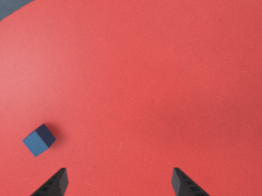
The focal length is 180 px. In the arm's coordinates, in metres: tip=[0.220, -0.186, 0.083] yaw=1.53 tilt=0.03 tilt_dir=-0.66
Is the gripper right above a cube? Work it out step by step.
Cube: pixel (39, 140)
Spot straight below the gripper: (121, 127)
Offset right in the image ~ -0.107 m
Offset up in the image ~ -0.007 m
Image right, in the arm's axes = (cos(yaw), sin(yaw)) = (cos(1.53), sin(1.53)) = (0.041, 0.999)
Image up, in the arm's axes = (-sin(yaw), cos(yaw)) = (-0.999, 0.041)
Move = offset right * image right + offset up * image up = -0.107 * (0.041, 0.999) + (-0.007) * (-0.999, 0.041) = (0.003, -0.107) m
Target = tip + move = (0.220, -0.186) + (0.003, -0.107) = (0.223, -0.293) m
Length of the move = sqrt(0.003**2 + (-0.107)**2) = 0.107 m
Lined up (within 0.02 m)? 0.107 >= 0.02, so no
